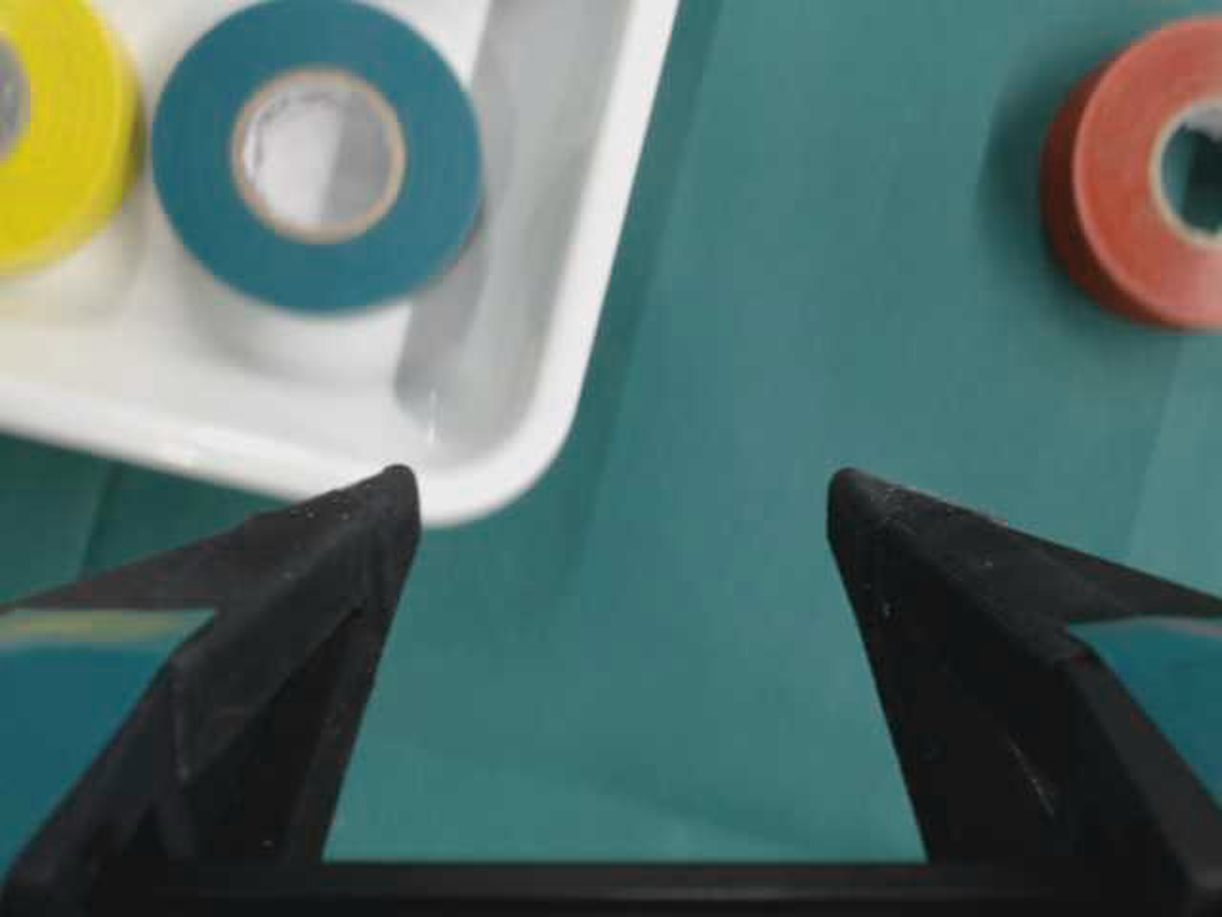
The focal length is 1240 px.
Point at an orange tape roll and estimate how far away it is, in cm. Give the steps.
Position in the image: (1117, 234)
Opposite edges: (1131, 46), (1131, 316)
Span in the image = 316 − 46 = 270 px
Actual span ≈ 6.4 cm
Distance from the camera = focal length × actual span / span in the image = 1240 × 6.4 / 270 = 29.4 cm
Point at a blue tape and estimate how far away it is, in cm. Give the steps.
Position in the image: (277, 37)
Opposite edges: (153, 156), (480, 156)
Span in the image = 480 − 153 = 327 px
Actual span ≈ 7.0 cm
Distance from the camera = focal length × actual span / span in the image = 1240 × 7.0 / 327 = 26.5 cm
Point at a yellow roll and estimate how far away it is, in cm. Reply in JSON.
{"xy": [69, 153], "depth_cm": 26.6}
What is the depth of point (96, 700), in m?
0.090
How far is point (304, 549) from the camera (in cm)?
13.0
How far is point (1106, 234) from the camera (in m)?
0.296
